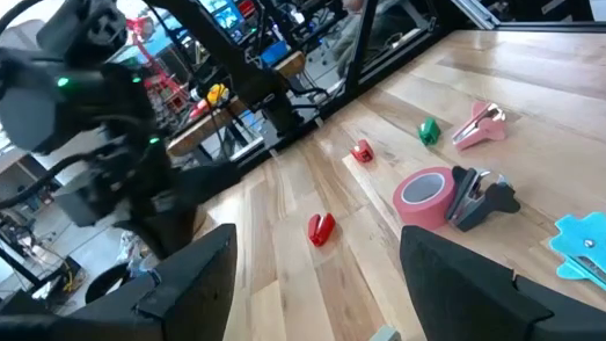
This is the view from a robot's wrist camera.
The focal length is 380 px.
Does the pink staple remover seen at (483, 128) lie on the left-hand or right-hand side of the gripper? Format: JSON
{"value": "right"}
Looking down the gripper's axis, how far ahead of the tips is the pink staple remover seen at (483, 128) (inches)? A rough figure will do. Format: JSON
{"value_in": 11}
